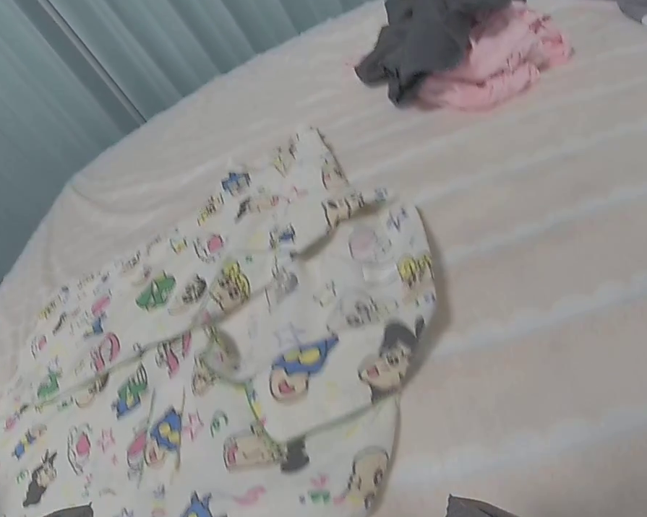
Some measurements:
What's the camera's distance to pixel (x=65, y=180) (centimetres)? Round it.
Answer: Measured from the camera, pixel (x=65, y=180) is 167 cm away.
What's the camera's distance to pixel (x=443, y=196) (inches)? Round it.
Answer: From the viewpoint of this photo, pixel (x=443, y=196) is 13 in away.
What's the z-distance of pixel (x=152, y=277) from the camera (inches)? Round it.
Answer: The estimated depth of pixel (x=152, y=277) from the camera is 18 in.
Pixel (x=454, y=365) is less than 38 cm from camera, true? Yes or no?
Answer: Yes.
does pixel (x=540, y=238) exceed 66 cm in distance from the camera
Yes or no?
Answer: No.
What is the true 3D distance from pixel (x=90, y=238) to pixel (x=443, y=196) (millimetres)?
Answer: From pixel (x=90, y=238) to pixel (x=443, y=196) it is 692 mm.
